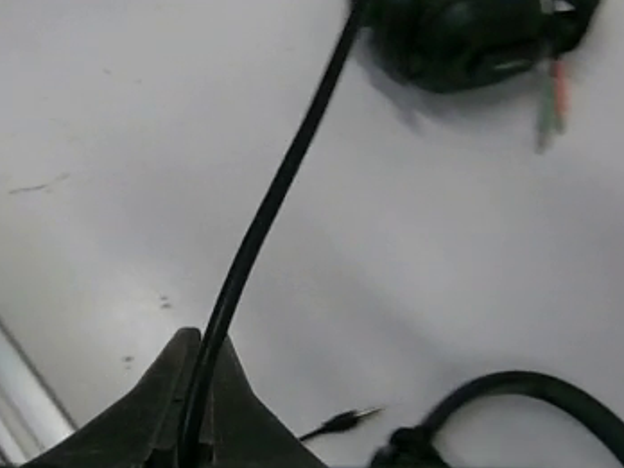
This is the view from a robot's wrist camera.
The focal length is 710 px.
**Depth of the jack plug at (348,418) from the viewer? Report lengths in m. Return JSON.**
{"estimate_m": 0.381}

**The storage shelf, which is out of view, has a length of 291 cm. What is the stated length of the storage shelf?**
The stated length of the storage shelf is 291 cm.

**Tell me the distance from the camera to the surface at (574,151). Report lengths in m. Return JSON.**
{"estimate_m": 0.473}

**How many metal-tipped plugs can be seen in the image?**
One plug

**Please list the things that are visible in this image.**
The image shows a pale surface, black cables, a small plug, a dark rounded object with reddish and greenish parts beside it, and a dark gripper.

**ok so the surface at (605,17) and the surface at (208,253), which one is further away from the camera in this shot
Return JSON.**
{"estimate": "surface at (605,17)"}

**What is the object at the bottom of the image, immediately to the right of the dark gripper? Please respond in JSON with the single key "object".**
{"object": "jack plug"}

